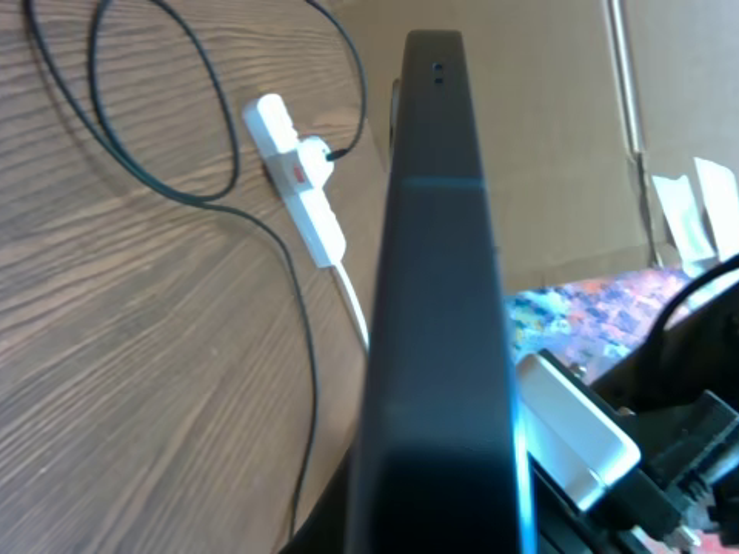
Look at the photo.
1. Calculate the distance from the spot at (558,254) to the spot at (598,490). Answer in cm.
About 86.1 centimeters
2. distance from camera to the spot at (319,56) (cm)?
About 77.0 centimeters
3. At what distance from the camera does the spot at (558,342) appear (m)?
About 1.018 meters
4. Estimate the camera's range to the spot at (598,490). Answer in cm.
About 12.7 centimeters
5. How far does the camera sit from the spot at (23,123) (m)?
About 0.311 meters
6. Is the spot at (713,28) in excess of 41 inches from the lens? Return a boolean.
False
